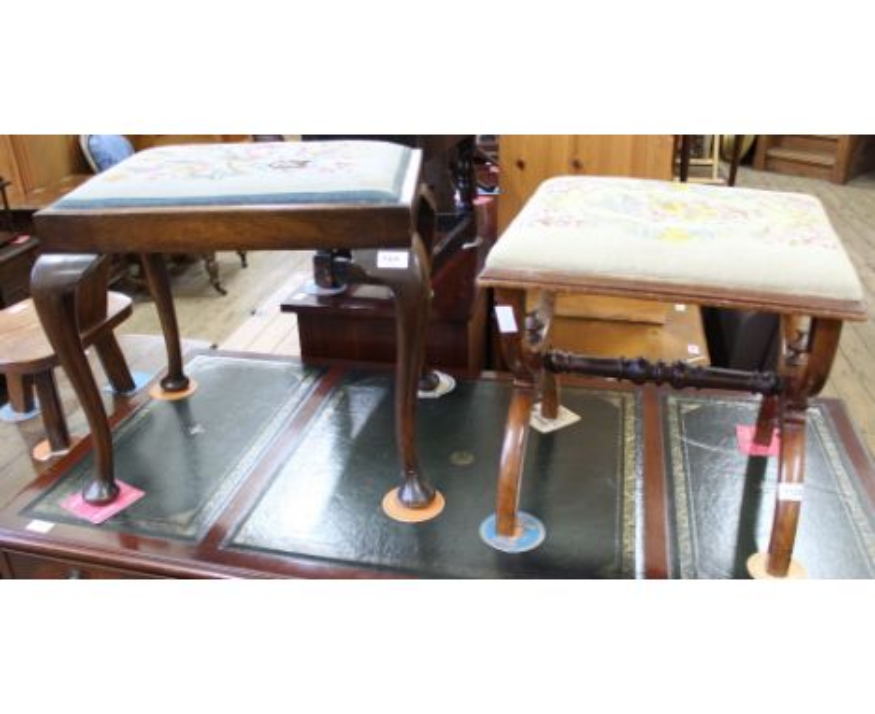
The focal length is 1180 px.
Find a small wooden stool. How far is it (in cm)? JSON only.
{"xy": [674, 270], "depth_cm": 141.7}
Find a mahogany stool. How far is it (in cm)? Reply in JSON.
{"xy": [245, 219], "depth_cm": 147.7}
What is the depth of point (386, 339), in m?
2.151
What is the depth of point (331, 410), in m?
1.955
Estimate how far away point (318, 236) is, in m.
1.483
